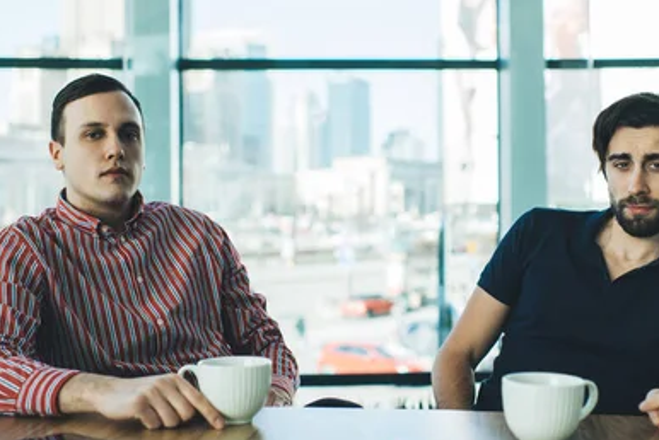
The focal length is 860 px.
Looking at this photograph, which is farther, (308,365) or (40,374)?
(308,365)

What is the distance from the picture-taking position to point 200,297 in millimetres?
1873

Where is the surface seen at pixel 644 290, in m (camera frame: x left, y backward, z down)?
(-0.64, -1.72, 0.14)

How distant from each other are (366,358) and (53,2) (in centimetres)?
192

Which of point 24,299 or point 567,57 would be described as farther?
point 567,57

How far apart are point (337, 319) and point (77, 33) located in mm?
1555

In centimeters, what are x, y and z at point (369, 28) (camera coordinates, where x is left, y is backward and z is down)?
(-17, -352, -79)

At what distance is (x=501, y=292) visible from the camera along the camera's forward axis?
6.23 ft

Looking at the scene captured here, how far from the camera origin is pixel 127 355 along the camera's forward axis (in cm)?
173

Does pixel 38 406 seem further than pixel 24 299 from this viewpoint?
No

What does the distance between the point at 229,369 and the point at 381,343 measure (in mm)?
2401

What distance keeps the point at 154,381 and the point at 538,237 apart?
99 cm

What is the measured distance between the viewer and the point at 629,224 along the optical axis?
1760mm

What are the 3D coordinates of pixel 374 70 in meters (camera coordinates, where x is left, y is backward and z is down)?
(-0.19, -3.53, -0.61)

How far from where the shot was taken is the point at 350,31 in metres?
3.52

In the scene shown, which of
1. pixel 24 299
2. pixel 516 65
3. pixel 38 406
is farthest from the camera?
pixel 516 65

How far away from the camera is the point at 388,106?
356 cm

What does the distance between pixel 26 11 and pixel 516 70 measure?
1.98 meters

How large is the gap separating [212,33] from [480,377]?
1782mm

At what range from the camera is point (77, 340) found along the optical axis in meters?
1.69

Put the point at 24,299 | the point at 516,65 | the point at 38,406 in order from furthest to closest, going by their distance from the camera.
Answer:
the point at 516,65, the point at 24,299, the point at 38,406

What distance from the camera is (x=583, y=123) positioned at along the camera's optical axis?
3437 millimetres

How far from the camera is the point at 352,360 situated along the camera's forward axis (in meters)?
3.53
